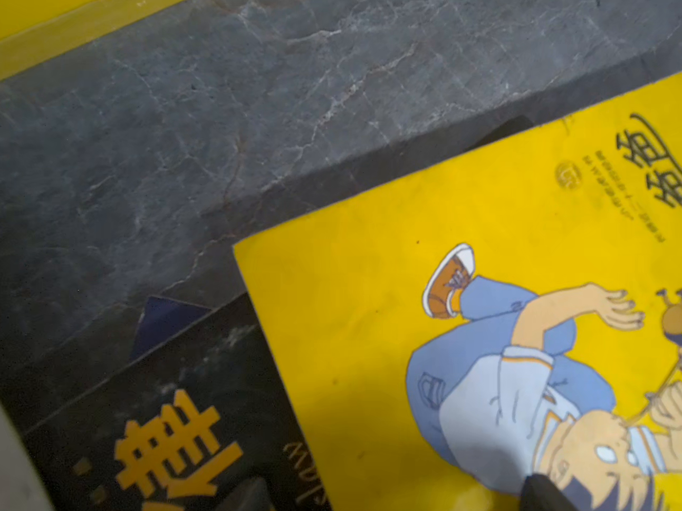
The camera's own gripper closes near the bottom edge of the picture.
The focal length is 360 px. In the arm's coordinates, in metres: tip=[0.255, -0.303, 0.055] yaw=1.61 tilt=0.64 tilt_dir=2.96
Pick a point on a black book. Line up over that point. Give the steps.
Black book: at (171, 462)
Where the gripper would land: (385, 502)
Error right in the picture ≈ -0.058 m
Error up in the picture ≈ 0.009 m
Picture right, in the arm's axes = (cos(yaw), sin(yaw)) = (cos(1.61), sin(1.61)) = (-0.039, 0.999)
Picture up, in the arm's axes = (-sin(yaw), cos(yaw)) = (-0.999, -0.039)
Move = error right * picture right + error up * picture up = -0.058 * (-0.039, 0.999) + 0.009 * (-0.999, -0.039) = (-0.007, -0.058) m
Goal = tip + move = (0.255, -0.303) + (-0.007, -0.058) = (0.248, -0.361) m
Distance to move = sqrt((-0.007)^2 + (-0.058)^2) = 0.058 m
Lined up already (within 0.02 m)? 0.058 >= 0.02, so no
